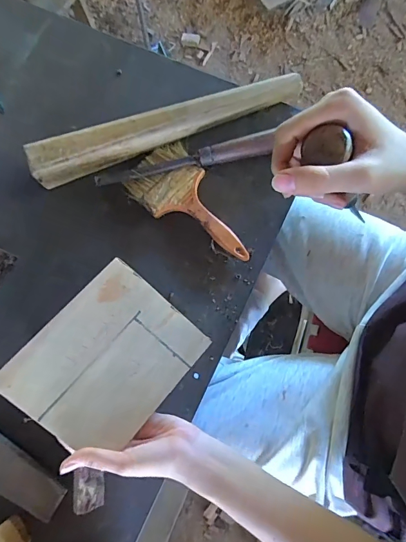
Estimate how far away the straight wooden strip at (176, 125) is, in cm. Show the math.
Edges: (28, 169), (301, 91)
Physical size ≈ 36.9 cm
Size in the image = √((301 − 28)² + (169 − 91)²) = 284 px
Focal length ≈ 370 px
Distance from the camera = focal length × physical size ÷ size in the image = 370 × 36.9 ÷ 284 = 48.1 cm
